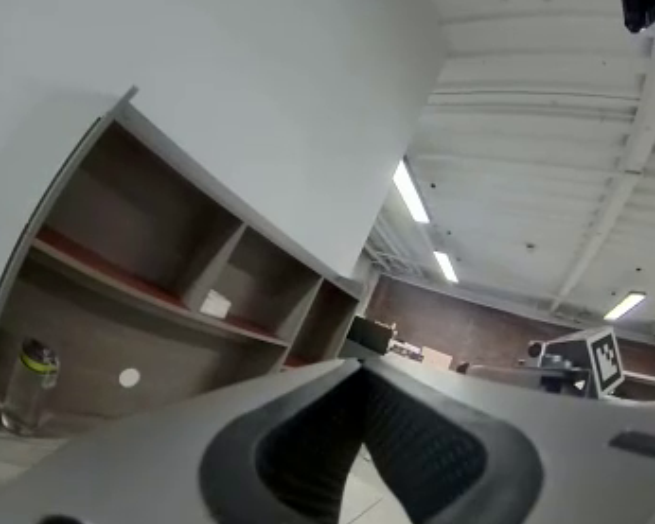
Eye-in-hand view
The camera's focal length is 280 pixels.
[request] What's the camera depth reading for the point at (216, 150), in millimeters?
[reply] 602
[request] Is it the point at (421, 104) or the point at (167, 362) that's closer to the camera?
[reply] point at (167, 362)
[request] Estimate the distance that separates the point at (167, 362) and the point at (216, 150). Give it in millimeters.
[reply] 514
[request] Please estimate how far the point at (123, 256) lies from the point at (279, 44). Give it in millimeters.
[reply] 636
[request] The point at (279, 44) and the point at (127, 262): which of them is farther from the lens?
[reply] point at (279, 44)
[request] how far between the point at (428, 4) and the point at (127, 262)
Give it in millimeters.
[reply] 1771
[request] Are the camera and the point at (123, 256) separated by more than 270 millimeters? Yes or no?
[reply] Yes
